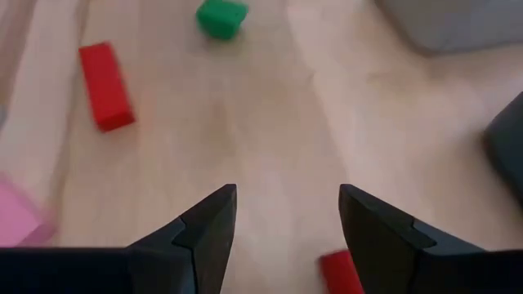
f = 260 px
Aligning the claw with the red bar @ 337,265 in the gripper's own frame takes 3 centimeters right and 5 centimeters down.
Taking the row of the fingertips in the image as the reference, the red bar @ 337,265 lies below it.
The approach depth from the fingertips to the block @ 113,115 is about 8 centimeters.
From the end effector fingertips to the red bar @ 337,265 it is 6 centimeters.
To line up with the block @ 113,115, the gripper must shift left.
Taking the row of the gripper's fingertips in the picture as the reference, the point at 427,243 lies below it.
